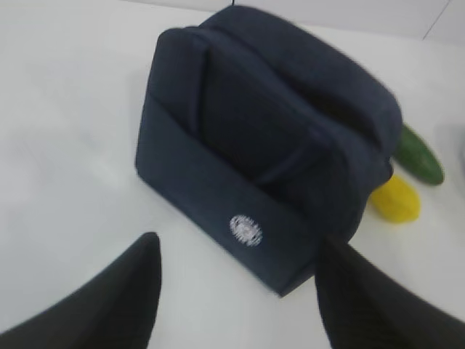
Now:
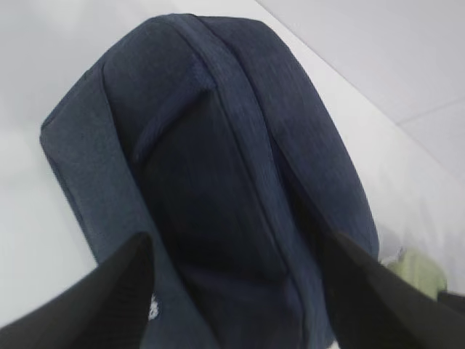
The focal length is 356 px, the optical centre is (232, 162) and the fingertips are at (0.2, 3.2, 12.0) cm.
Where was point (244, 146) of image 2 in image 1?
[244, 67]
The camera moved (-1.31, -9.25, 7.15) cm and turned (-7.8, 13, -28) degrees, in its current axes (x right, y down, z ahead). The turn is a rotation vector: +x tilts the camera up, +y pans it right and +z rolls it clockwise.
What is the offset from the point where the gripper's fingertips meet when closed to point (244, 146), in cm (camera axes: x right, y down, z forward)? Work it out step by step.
Match in image 1: (244, 67)
Lens distortion: small
Corrected for the turn = (244, 67) rotated by (7.8, -13, 28) degrees = (222, 12)
Disparity in y = 12 - 146 = -134 px
Pixels from centre = 12 - 162 = -150 px
Depth = (focal length * move down - pixels from centre * move ahead) / disparity = (356 * (-9.25) - (-150) * 7.15) / (-134) = (-3293 - (-1072.5)) / (-134) = -2220.5 / (-134) = 16.6 cm
Right of the camera = (x - centre x) * depth / focal length = (244 - 232) * 16.6 / 356 = 0.6 cm
Down from the camera = (y - centre y) * depth / focal length = (146 - 162) * 16.6 / 356 = -0.7 cm
From the fingertips = (right, down, depth) - fingertips = (0.6, -0.7, 16.6) - (0.2, 3.2, 12.0) = (0.4, -3.9, 4.6) cm
Between the fingers? no
